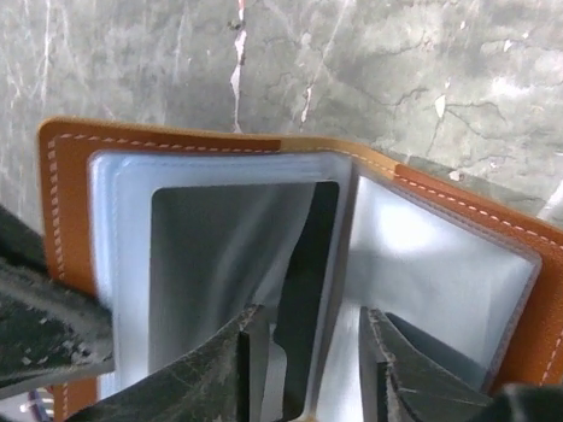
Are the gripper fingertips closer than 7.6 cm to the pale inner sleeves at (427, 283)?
yes
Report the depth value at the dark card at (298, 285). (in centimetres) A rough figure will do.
15
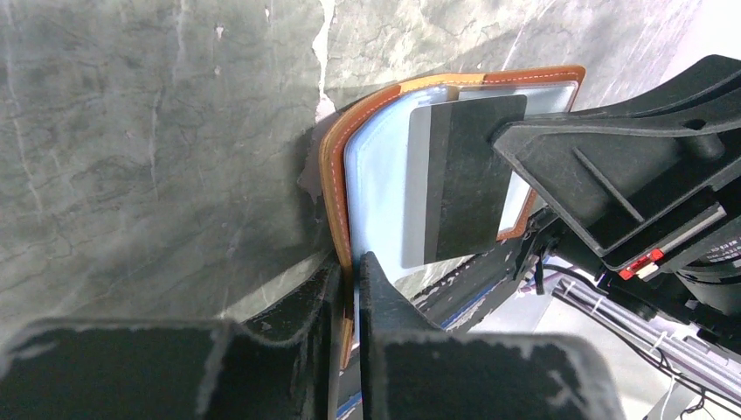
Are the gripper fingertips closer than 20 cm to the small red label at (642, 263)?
yes
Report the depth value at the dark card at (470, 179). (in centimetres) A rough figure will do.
17
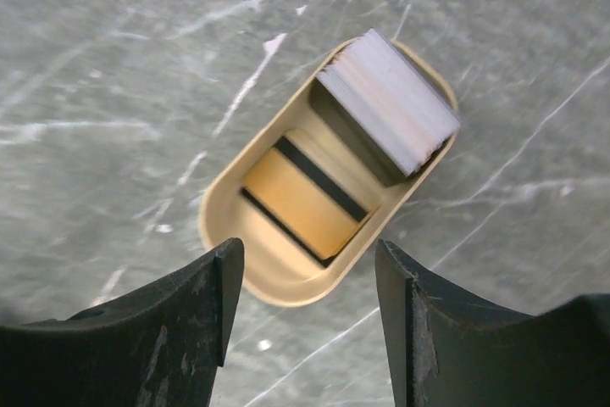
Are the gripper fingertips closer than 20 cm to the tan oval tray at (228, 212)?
yes
